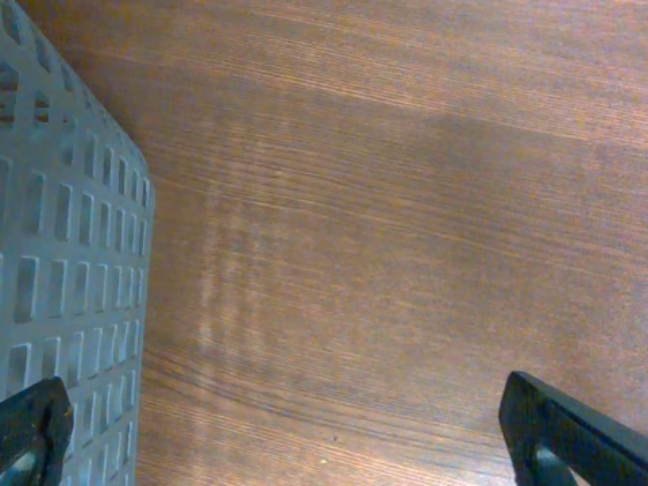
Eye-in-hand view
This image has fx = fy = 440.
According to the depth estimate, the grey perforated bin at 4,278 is 6.5 inches from the camera.
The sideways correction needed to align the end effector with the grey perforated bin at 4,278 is 4.3 inches left.
